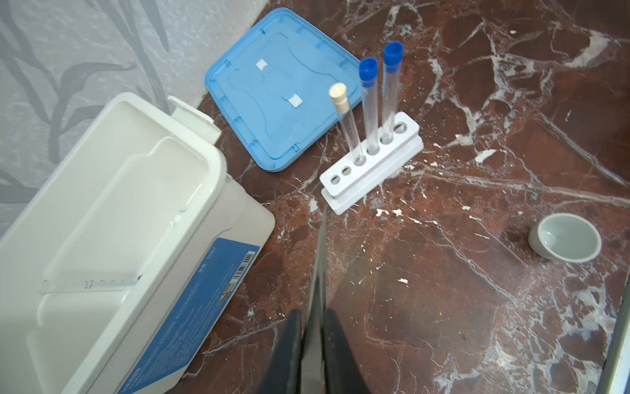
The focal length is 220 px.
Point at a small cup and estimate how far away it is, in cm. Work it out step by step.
Location: (564, 242)
Edge pixels: (562, 260), (568, 213)
Span in the image = √((568 - 562)² + (260 - 213)²) = 47 px
True span ≈ 4.5 cm
Depth = focal length × true span / span in the image = 220 × 4.5 / 47 = 21.1 cm
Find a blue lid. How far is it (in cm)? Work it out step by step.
Location: (273, 103)
Edge pixels: (233, 129), (333, 40)
Span in the image = √((333 - 233)² + (129 - 40)²) = 134 px
True span ≈ 25.6 cm
Depth = focal length × true span / span in the image = 220 × 25.6 / 134 = 42.0 cm
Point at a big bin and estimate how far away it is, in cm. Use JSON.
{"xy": [211, 177], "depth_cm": 19.4}
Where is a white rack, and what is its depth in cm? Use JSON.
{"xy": [371, 164], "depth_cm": 28.7}
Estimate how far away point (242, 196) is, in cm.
25.5
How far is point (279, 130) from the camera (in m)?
0.406
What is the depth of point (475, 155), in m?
0.298
